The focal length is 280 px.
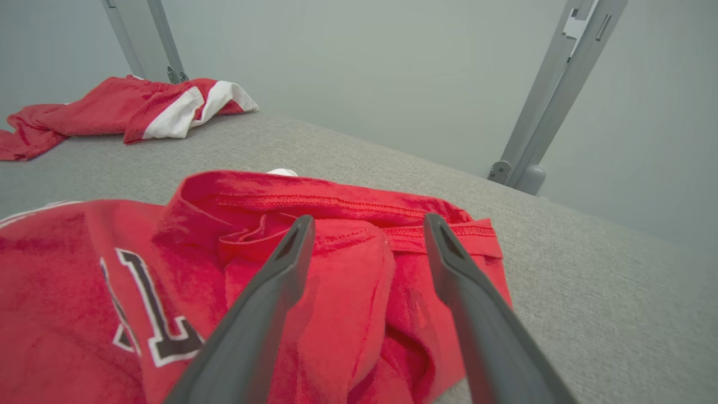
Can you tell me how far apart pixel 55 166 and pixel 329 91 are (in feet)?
1.663

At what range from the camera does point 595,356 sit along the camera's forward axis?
0.157 metres

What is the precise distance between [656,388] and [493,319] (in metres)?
0.176

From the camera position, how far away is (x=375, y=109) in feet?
2.051

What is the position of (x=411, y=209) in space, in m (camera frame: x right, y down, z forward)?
(0.037, 0.006, 0.192)

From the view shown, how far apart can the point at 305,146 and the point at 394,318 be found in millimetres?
235

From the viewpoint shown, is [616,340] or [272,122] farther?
[272,122]

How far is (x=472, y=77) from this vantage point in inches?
19.45

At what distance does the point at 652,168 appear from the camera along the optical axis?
442 mm

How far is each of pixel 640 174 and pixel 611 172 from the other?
0.136 feet

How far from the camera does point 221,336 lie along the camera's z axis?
0.197 ft

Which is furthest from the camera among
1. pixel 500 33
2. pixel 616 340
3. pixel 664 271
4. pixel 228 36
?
pixel 228 36

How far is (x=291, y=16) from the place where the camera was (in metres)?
0.588

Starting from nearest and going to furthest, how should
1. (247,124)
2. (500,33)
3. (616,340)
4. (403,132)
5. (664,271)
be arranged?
1. (616,340)
2. (664,271)
3. (247,124)
4. (500,33)
5. (403,132)

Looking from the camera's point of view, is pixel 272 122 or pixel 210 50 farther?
pixel 210 50

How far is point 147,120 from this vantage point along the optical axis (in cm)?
29.5

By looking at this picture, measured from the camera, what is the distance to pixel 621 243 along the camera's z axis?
0.782 ft

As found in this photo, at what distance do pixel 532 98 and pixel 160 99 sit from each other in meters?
0.553

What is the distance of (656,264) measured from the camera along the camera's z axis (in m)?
0.220

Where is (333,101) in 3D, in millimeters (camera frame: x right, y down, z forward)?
(-60, -241, 665)

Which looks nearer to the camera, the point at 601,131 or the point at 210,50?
the point at 601,131

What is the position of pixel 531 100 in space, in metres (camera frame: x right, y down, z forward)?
(0.301, -0.175, 0.474)

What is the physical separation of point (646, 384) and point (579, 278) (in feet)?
0.236
